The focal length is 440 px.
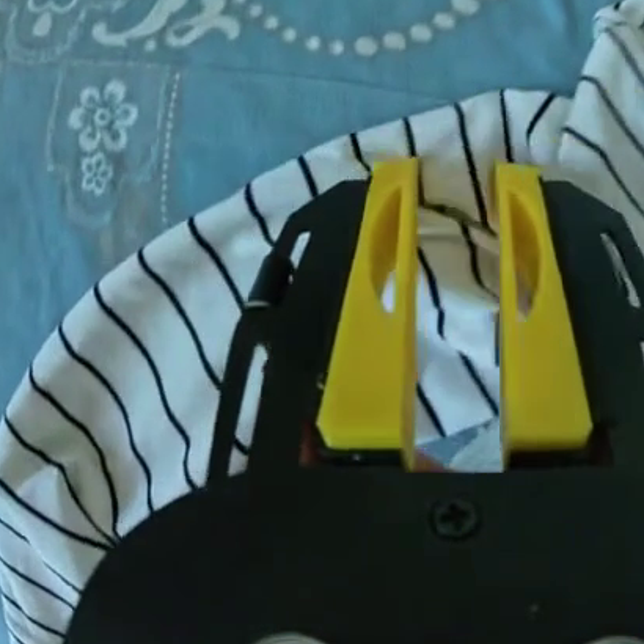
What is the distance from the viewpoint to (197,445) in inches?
7.71

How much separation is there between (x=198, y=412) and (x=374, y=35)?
0.642 feet

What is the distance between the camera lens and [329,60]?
192mm

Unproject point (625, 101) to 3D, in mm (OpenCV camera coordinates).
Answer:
(154, -107, 169)

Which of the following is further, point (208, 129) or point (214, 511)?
point (208, 129)

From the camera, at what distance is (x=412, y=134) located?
177 millimetres

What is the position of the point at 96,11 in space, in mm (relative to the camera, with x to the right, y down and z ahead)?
(-140, -155, 197)

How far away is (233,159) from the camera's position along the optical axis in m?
0.199

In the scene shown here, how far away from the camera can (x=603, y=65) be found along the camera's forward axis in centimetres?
16.7

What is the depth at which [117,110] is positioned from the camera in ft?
0.659

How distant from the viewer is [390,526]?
57 mm

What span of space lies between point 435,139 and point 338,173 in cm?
4.6

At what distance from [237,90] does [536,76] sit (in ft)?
0.511

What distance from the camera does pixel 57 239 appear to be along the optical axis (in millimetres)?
207

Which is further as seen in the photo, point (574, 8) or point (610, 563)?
point (574, 8)

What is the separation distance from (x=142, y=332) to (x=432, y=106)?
0.173 m

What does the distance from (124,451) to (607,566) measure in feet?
0.675

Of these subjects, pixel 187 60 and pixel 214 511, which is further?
pixel 187 60

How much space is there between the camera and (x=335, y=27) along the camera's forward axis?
19.0 centimetres

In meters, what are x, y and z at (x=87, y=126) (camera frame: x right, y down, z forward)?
(-0.126, -0.087, 0.202)

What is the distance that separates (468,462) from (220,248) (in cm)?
14.6
